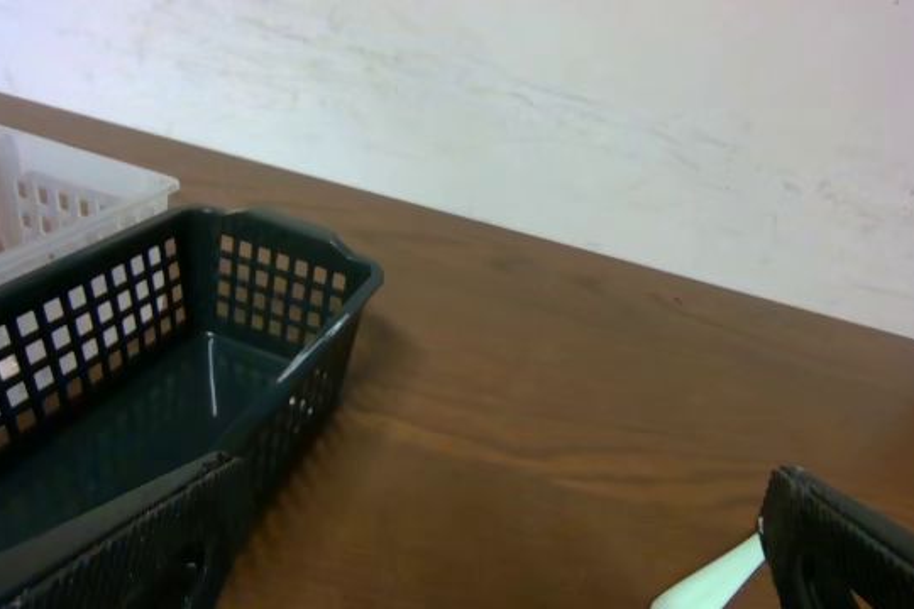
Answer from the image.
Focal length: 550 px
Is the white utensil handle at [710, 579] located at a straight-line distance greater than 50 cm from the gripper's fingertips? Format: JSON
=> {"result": false}
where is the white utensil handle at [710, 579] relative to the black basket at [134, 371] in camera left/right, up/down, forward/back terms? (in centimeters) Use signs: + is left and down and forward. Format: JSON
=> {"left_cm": -31.7, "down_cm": 11.1, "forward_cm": -1.1}
